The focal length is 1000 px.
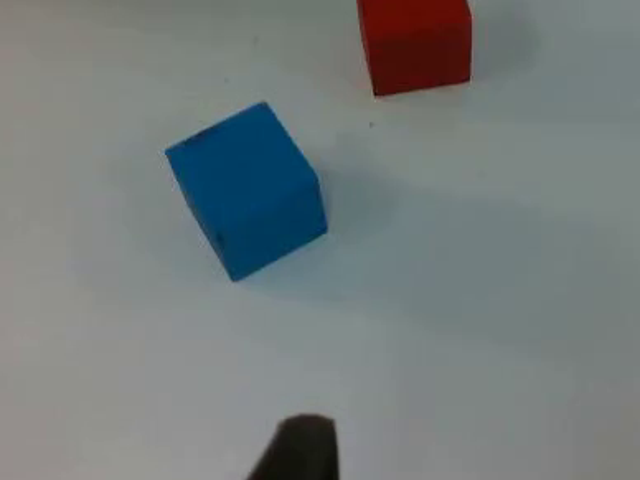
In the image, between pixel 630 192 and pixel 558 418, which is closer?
pixel 558 418

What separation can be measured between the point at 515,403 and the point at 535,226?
8.5 cm

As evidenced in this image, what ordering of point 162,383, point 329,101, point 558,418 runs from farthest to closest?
point 329,101 → point 162,383 → point 558,418

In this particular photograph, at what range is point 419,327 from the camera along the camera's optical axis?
434 millimetres

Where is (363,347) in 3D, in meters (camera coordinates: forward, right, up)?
(0.433, 0.019, -0.046)

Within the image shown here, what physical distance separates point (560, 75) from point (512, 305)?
13.0 cm

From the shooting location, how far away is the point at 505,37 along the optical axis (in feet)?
1.665

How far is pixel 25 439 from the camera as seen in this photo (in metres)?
0.430

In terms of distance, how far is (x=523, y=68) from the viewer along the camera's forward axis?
0.496 metres

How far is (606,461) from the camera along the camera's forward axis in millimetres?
398

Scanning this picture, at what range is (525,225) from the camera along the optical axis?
1.485ft

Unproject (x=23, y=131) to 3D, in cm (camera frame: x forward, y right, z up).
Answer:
(50.9, -14.6, 5.4)

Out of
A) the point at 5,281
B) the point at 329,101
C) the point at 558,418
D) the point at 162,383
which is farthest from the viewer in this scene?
the point at 329,101

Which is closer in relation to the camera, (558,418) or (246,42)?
(558,418)

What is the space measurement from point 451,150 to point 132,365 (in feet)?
0.578

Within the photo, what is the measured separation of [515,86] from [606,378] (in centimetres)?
15.6

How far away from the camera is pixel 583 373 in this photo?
1.364ft

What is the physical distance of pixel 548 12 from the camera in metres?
0.513

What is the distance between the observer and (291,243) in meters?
0.452

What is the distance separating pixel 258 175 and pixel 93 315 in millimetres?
100

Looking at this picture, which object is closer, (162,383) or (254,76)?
(162,383)

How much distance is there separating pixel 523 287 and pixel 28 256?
8.88 inches

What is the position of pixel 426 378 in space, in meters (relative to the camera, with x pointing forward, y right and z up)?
(0.422, 0.045, -0.058)
